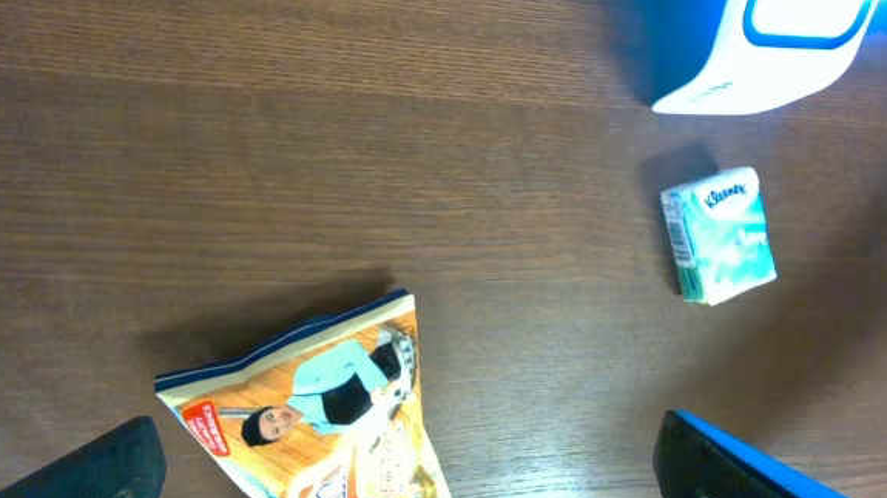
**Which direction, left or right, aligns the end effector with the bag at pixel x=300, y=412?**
left

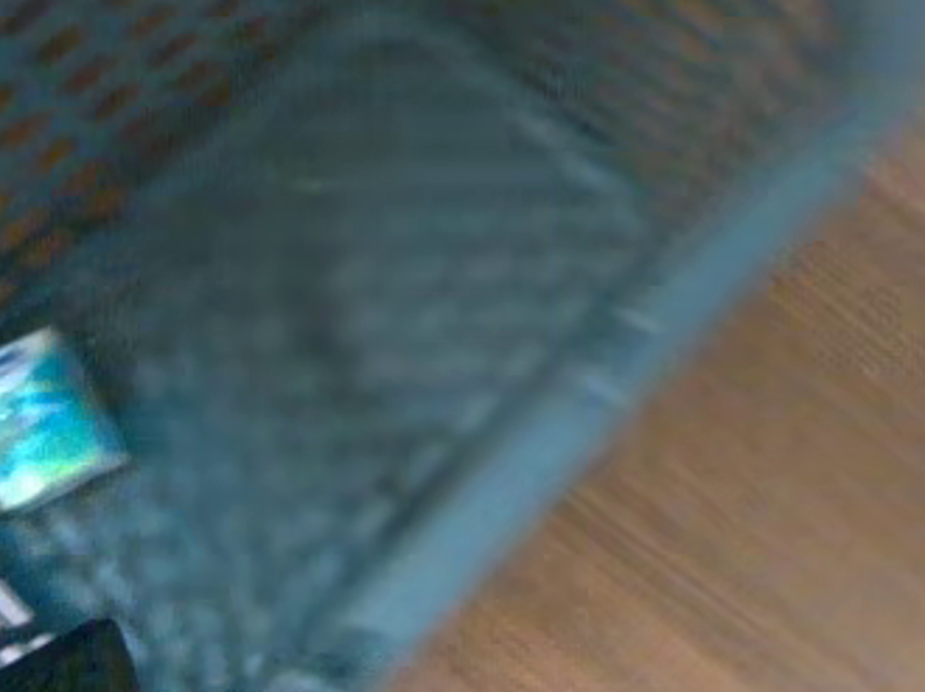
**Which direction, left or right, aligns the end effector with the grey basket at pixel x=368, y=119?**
left

